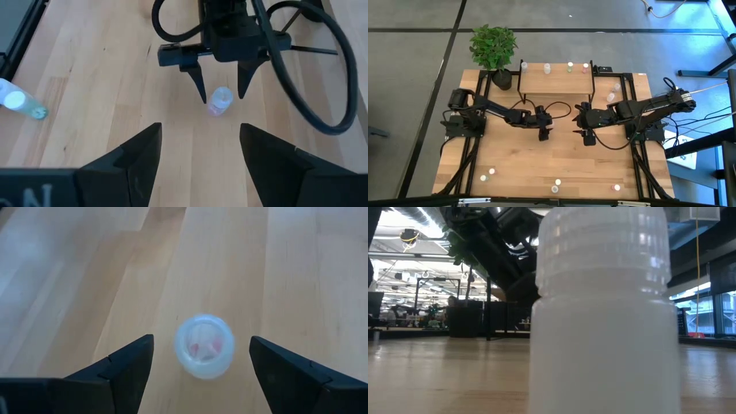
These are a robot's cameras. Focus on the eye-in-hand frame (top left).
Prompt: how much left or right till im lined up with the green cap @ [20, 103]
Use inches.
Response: Left 9.5 inches

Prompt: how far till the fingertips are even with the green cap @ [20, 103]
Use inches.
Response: Around 5.6 inches

